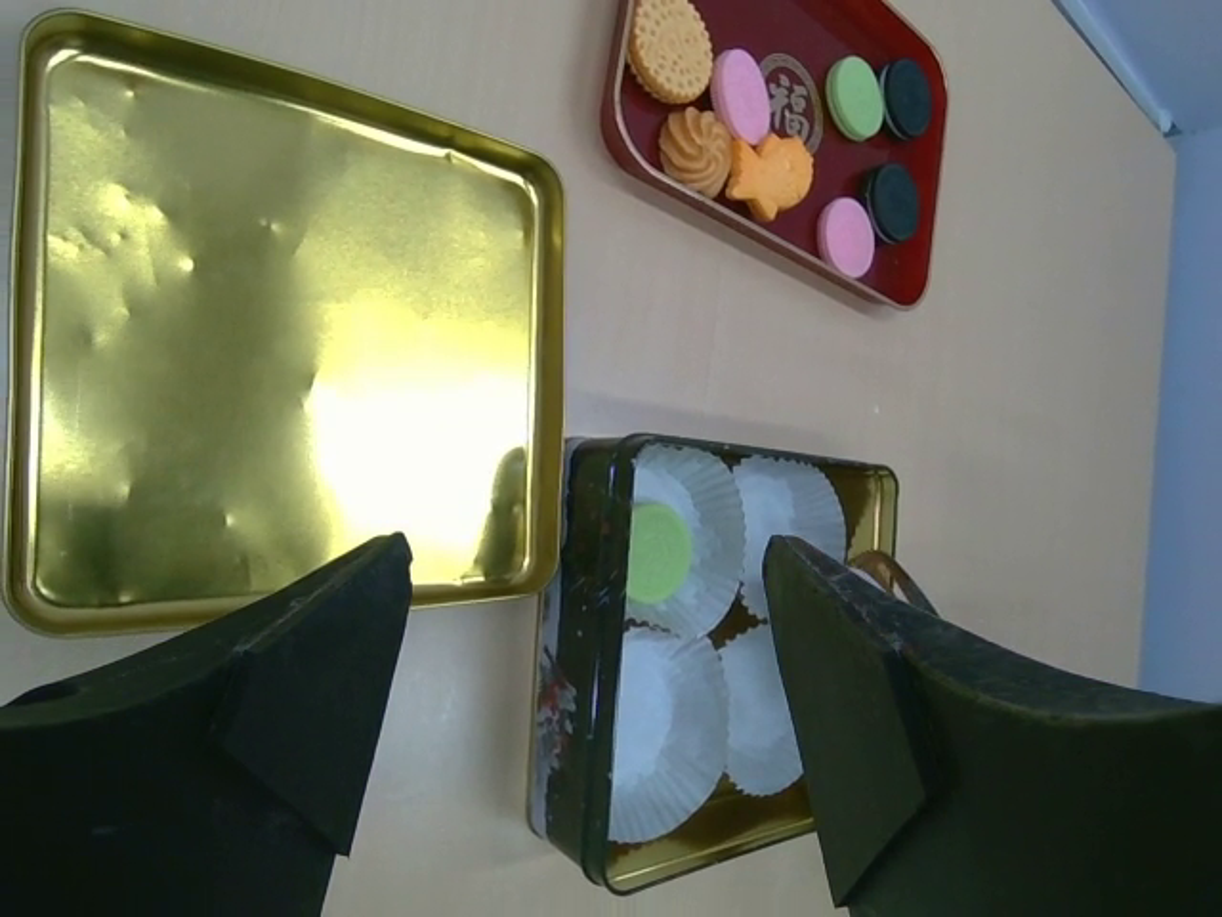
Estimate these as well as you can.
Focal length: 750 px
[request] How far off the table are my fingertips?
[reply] 0.143 m.
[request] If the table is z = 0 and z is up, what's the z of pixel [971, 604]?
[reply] 0.000 m.
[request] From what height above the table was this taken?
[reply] 0.267 m.
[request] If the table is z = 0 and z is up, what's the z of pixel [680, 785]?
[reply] 0.023 m.
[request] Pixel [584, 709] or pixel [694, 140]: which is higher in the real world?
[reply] Pixel [584, 709].
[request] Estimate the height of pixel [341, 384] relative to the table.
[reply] 0.000 m.
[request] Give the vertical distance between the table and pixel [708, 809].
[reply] 0.027 m.
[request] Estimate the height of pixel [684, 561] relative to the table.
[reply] 0.016 m.
